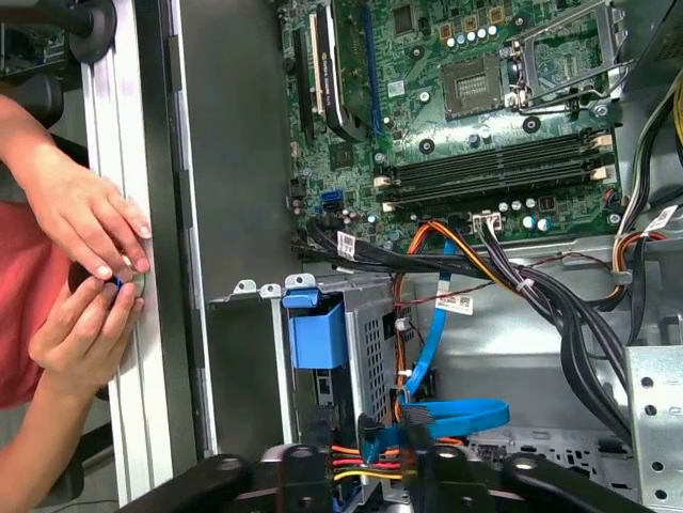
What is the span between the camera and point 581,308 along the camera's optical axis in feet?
0.756

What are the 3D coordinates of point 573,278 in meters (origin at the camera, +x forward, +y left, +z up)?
(0.301, -0.168, -0.012)

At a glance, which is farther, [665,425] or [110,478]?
[110,478]

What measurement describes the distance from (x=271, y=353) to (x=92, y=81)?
429mm

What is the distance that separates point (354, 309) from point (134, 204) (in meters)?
0.362

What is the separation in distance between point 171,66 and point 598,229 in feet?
0.938

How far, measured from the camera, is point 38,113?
0.662 metres

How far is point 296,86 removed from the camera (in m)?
0.377

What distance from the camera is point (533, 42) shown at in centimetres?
29.3

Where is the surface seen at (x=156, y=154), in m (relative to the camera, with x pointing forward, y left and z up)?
(0.232, 0.101, 0.059)

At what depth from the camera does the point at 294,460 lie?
0.372ft

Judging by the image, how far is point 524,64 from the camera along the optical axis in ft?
0.966

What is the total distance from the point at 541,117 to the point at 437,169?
8.0 centimetres

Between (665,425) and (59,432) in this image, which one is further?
(59,432)

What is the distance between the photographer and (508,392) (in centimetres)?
32.3

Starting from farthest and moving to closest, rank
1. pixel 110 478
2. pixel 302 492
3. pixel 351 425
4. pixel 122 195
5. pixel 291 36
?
pixel 110 478 > pixel 122 195 > pixel 291 36 > pixel 351 425 > pixel 302 492

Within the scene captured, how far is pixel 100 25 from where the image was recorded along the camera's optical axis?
1.604 ft

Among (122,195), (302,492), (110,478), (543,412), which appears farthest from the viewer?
(110,478)

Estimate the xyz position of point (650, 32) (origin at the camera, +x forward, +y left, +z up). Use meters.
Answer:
(0.220, -0.163, 0.120)

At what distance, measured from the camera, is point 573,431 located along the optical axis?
12.04 inches

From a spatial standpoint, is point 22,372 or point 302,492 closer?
point 302,492

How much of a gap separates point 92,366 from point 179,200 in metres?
0.318

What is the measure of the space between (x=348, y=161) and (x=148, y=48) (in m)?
0.171
